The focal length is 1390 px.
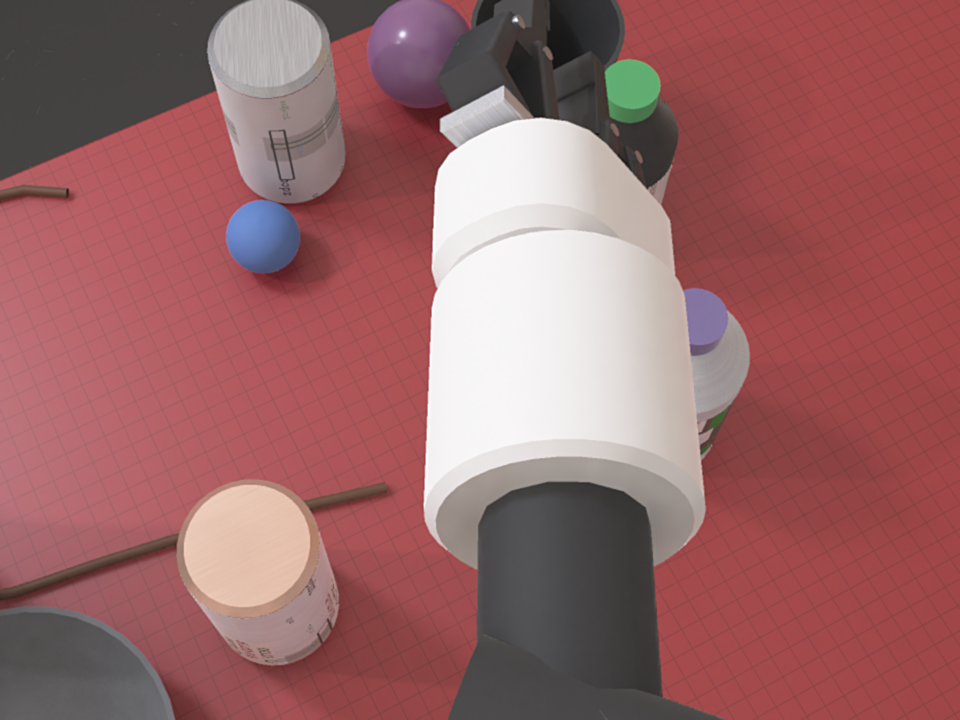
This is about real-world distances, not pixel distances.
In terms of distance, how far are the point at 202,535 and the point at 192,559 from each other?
0.01 m

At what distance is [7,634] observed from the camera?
0.71 meters

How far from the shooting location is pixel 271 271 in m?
0.81

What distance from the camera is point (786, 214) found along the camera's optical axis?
2.797ft

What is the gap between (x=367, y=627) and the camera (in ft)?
2.46

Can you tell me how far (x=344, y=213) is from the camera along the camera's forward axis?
848 mm

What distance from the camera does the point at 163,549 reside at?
2.508 feet

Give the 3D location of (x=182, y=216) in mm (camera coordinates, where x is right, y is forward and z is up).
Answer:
(-181, 846, 87)

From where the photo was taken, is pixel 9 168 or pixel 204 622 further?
pixel 9 168

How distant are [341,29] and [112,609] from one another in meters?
1.27

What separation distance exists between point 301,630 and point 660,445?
39.4cm

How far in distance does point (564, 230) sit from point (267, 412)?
45.8 centimetres

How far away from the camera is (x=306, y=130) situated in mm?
780

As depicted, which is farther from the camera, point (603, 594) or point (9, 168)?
point (9, 168)

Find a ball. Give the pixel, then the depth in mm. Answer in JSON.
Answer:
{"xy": [413, 50], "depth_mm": 822}

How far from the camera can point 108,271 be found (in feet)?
2.72

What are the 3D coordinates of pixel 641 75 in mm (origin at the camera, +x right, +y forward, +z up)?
(83, 717, 147)
